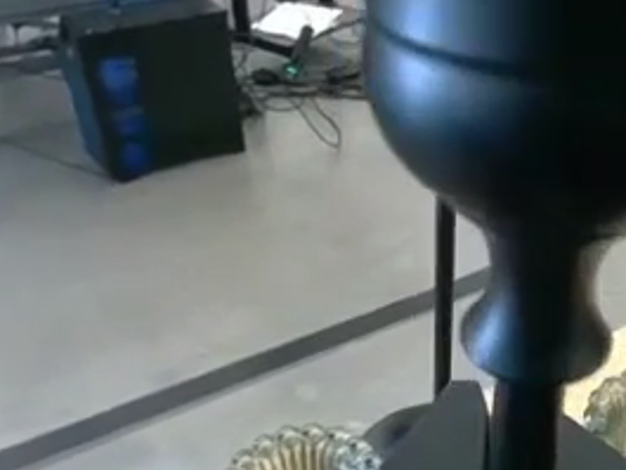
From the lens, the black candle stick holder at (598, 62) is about 0.06m away.
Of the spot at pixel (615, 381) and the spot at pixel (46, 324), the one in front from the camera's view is the spot at pixel (615, 381).
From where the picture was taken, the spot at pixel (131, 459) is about 1.62m away.
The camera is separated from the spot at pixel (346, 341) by 1.86m.
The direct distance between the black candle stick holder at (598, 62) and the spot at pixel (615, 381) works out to 0.15m.
